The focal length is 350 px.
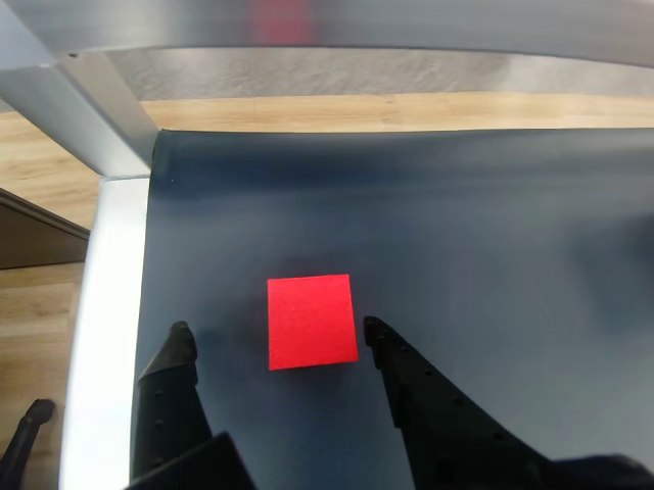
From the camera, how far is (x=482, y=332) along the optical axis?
0.18 meters

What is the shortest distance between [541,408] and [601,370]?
0.04m

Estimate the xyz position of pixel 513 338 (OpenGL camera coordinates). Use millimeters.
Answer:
(95, -44, -179)

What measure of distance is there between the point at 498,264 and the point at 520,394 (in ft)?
0.21

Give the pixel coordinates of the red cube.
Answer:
(311, 321)

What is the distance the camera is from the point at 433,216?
0.20 meters

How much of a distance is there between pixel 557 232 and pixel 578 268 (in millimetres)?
23

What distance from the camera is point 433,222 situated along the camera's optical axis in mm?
198

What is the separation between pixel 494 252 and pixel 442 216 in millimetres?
33

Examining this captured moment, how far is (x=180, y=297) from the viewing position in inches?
6.89

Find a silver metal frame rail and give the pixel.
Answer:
(101, 338)

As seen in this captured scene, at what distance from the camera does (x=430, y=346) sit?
175 millimetres

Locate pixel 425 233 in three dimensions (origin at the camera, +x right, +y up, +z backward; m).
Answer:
(0.056, 0.009, -0.196)

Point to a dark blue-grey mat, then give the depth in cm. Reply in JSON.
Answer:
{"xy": [492, 235], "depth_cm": 19.8}

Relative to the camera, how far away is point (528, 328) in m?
0.18

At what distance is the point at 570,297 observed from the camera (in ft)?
0.62

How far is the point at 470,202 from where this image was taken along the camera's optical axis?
204 mm
